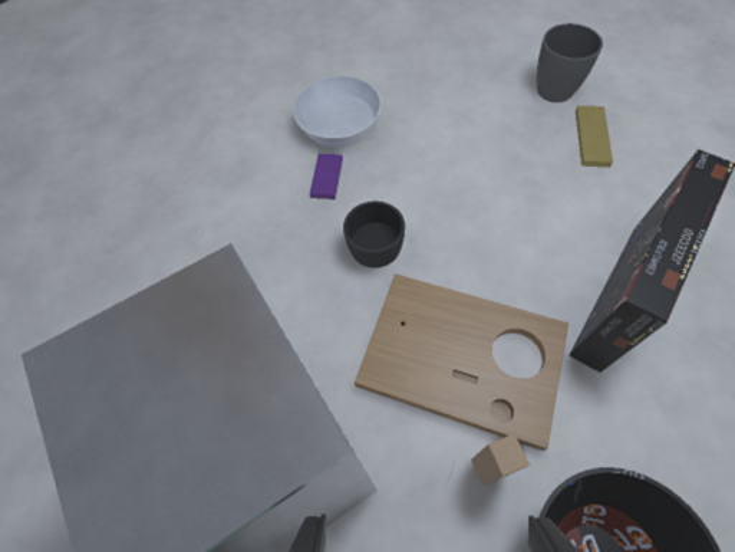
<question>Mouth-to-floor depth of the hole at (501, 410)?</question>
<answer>1 cm</answer>
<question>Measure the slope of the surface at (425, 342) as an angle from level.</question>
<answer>0 deg</answer>
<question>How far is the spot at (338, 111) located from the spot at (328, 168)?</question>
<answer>9 cm</answer>
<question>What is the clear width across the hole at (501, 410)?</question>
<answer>2 cm</answer>
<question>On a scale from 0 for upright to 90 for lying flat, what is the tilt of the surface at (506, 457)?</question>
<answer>89 deg</answer>
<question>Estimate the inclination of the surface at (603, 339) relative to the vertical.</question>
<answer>0 deg</answer>
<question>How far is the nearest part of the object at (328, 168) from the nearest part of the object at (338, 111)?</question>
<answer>1 cm</answer>
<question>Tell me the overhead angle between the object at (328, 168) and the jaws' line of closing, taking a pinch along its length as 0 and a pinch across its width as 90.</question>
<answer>84 deg</answer>
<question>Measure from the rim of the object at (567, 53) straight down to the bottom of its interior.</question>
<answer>6 cm</answer>
